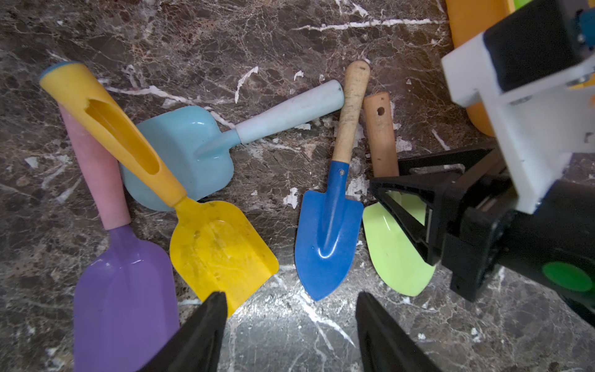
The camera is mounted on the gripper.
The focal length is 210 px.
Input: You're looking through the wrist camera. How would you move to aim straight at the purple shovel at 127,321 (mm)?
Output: left: 122, down: 66
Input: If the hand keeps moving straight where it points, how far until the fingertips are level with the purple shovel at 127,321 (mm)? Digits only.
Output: 33
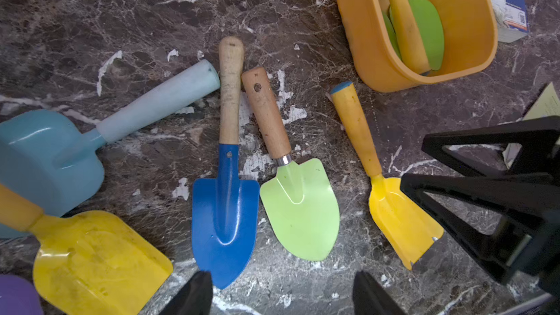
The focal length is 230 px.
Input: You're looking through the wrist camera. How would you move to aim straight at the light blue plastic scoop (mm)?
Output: left: 186, up: 11
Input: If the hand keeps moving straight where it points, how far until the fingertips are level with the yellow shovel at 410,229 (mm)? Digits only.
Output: 134
